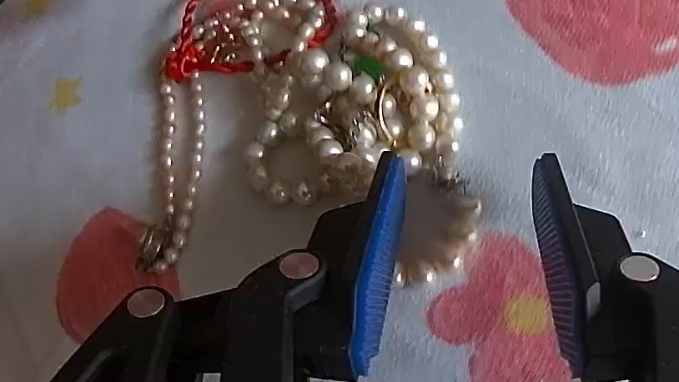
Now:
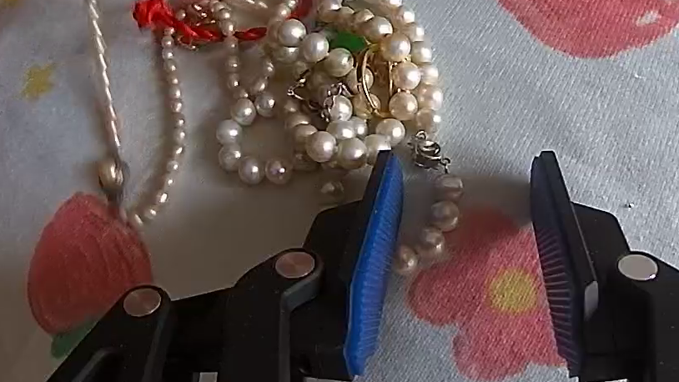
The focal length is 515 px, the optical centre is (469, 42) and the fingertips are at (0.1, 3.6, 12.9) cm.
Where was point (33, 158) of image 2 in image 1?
[61, 170]
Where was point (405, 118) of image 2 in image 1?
[424, 149]
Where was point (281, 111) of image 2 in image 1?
[304, 128]
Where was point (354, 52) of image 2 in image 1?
[377, 80]
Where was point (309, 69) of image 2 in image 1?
[333, 95]
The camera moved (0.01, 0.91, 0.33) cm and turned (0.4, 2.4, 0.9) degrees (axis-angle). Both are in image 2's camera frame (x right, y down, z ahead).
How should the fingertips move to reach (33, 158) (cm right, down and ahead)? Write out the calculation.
In image 1: (61, 170)
Lens distortion: too large to triangulate
Estimated depth ≈ 12.3 cm
Right of the camera ≈ -14.6 cm
Down from the camera ≈ 3.9 cm
From the fingertips = (right, down, depth) - fingertips = (-14.6, 3.9, 12.3) - (0.1, 3.6, 12.9) = (-14.7, 0.3, -0.6) cm
Between the fingers? no
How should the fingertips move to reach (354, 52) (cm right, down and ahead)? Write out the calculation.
In image 1: (377, 80)
Lens distortion: small
Corrected for the turn = (377, 80) rotated by (-0.4, -2.4, -0.9) degrees = (355, 86)
Disparity in y = 86 - 52 = 34 px
Pixels from centre = 86 - 42 = 44 px
Depth = (focal length × move down - pixels from centre × move ahead) / disparity = (515 × 0.91 - 44 × 0.33) / 34 = (468.65 - 14.52) / 34 = 454.13 / 34 = 13.4 cm
Right of the camera = (x - centre x) × depth / focal length = (354 - 469) × 13.4 / 515 = -3.0 cm
Down from the camera = (y - centre y) × depth / focal length = (52 - 42) × 13.4 / 515 = 0.3 cm
From the fingertips = (right, down, depth) - fingertips = (-3.0, 0.3, 13.4) - (0.1, 3.6, 12.9) = (-3.1, -3.3, 0.5) cm
Between the fingers? no
